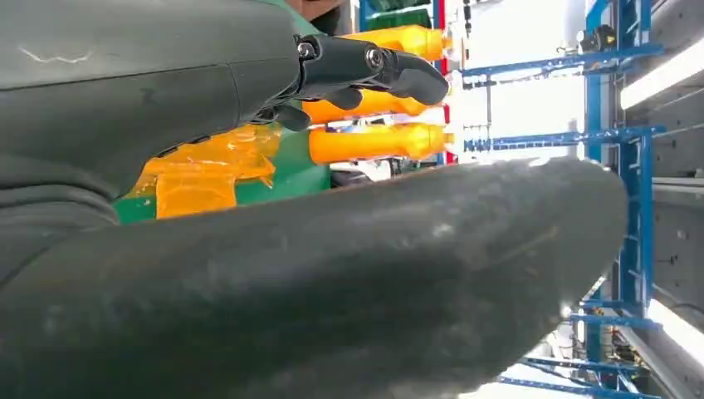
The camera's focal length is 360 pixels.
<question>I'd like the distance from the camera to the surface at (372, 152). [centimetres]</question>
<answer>Roughly 60.5 centimetres from the viewpoint.</answer>
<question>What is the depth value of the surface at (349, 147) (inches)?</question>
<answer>Close to 24.1 inches.</answer>
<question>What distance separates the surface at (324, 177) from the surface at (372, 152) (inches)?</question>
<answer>Estimated: 5.5 inches.</answer>
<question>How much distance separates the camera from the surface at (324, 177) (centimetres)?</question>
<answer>Close to 70.6 centimetres.</answer>
